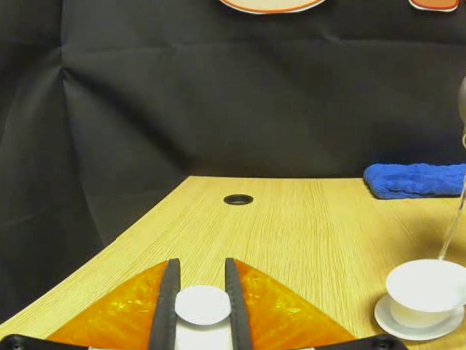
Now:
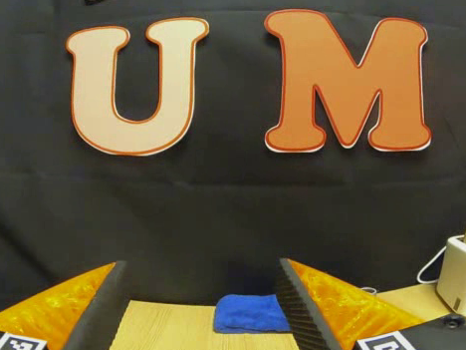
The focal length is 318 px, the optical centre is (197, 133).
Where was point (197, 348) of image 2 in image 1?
[371, 215]
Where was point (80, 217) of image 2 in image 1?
[228, 88]
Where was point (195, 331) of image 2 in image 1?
[358, 200]
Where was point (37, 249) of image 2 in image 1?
[173, 128]
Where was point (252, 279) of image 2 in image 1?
[401, 145]
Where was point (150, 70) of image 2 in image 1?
out of view
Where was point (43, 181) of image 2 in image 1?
[184, 55]
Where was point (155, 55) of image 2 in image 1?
out of view
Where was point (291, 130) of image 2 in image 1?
out of view
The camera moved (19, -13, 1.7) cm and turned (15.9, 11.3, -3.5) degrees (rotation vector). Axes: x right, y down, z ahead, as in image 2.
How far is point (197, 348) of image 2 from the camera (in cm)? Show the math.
Same point in image 1: (371, 215)
Lens distortion: too large to triangulate
Depth by eye ~ 44.4 cm
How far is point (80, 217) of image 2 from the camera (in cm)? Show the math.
Same point in image 1: (228, 88)
Lens distortion: too large to triangulate
Depth by eye ~ 63.9 cm
